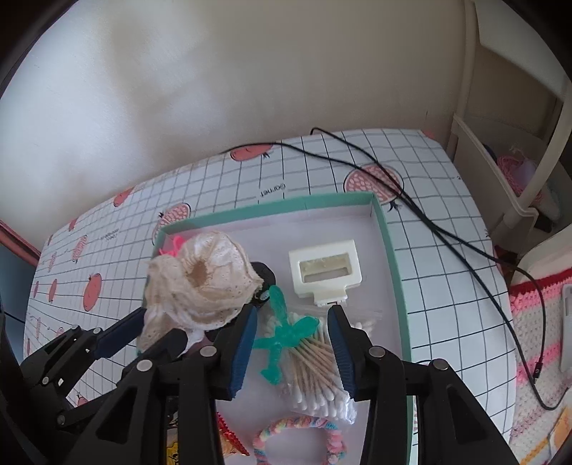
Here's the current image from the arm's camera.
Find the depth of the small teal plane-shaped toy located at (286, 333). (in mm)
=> ~139 mm
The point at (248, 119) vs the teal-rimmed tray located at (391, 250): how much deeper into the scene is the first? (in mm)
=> ~161 mm
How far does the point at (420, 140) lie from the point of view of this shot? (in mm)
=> ~244 mm
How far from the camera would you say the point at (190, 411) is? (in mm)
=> ~46 mm
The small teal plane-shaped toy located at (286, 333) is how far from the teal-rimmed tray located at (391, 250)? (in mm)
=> ~99 mm
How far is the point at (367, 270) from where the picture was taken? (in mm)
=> ~171 mm
